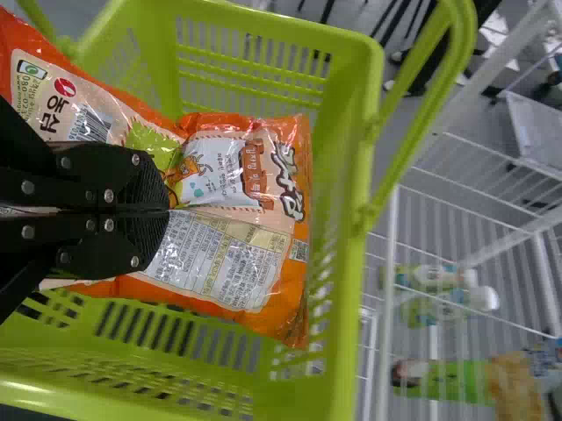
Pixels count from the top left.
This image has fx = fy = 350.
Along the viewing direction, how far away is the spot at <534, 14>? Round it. 33 cm
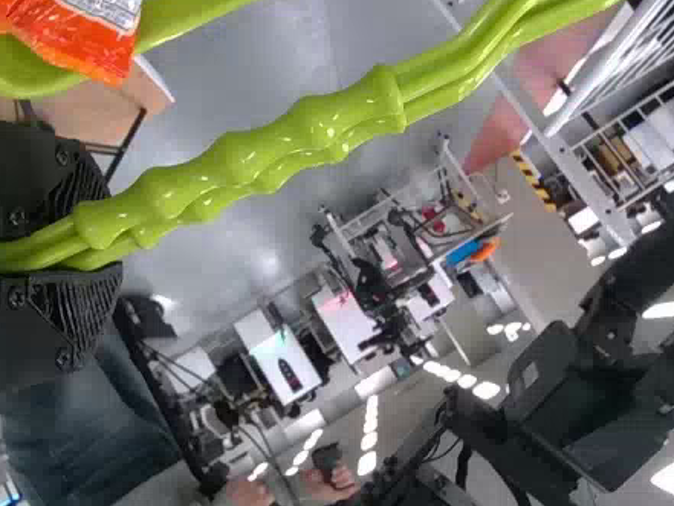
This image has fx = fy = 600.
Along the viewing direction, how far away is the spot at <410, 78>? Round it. 15 cm
